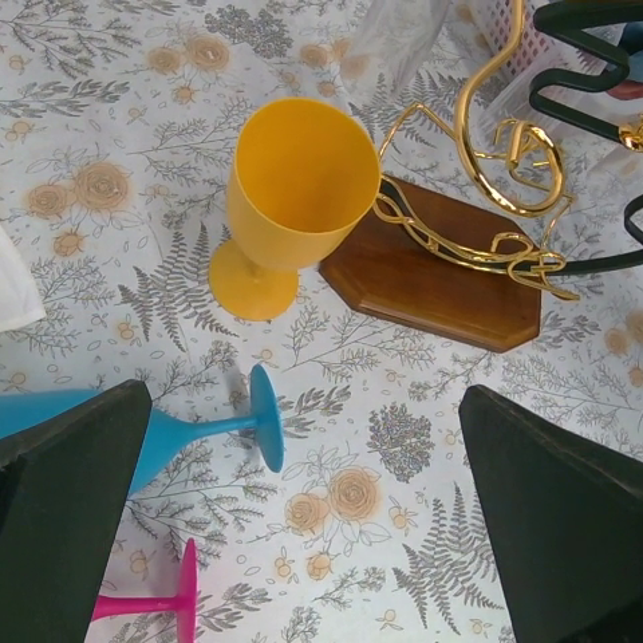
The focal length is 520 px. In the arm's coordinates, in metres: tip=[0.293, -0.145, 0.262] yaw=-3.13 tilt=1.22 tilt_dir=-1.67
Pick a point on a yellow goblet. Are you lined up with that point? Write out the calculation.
Yellow goblet: pixel (303, 184)
Where the gripper would land if it went straight down: (203, 462)
Offset right in the picture ≈ 0.039 m
Offset up in the picture ≈ 0.164 m
Picture right, in the arm's axes = (cos(yaw), sin(yaw)) = (cos(-3.13), sin(-3.13)) = (-1.000, -0.012)
Picture up, in the arm's axes = (-sin(yaw), cos(yaw)) = (0.012, -1.000)
Move = offset right · picture right + offset up · picture up = 0.039 · (-1.000, -0.012) + 0.164 · (0.012, -1.000) = (-0.037, -0.164) m
Goal = tip + move = (0.293, -0.145) + (-0.037, -0.164) = (0.256, -0.309) m
Length of the move = √((-0.037)² + (-0.164)²) = 0.168 m
Lined up (within 0.02 m)? 0.168 ≥ 0.02, so no
